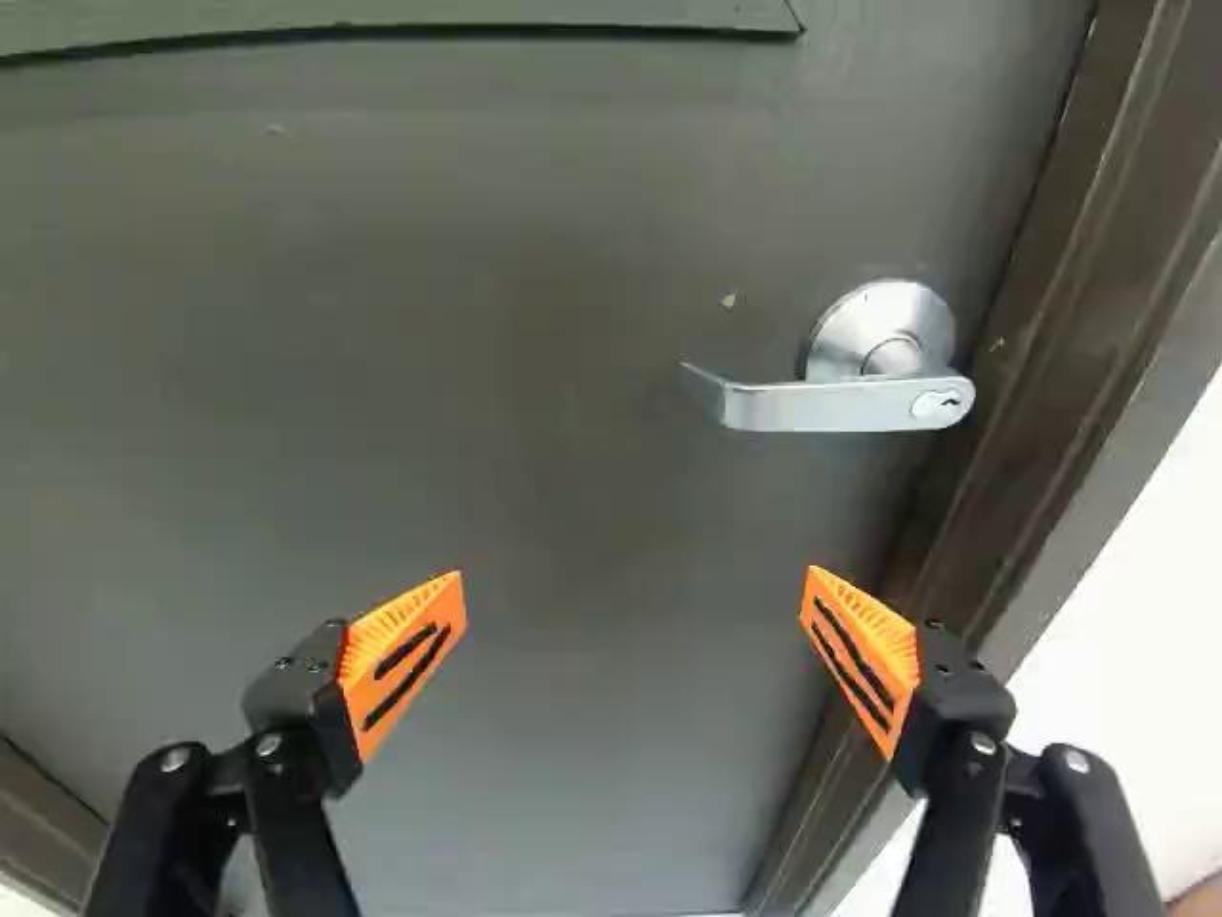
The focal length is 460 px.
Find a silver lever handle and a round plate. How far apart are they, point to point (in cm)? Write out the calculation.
Silver lever handle: at (839, 402), depth: about 21.6 cm
Round plate: at (883, 316), depth: about 25.1 cm
Difference in the image plane: about 6.8 cm
Depth difference = 25.1 - 21.6 = 3.5 cm
Distance = sqrt(difference in the image plane^2 + depth difference^2) = sqrt(6.8^2 + 3.5^2) = 7.6 cm
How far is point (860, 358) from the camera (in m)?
0.257
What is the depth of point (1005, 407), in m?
0.256
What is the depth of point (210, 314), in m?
0.252
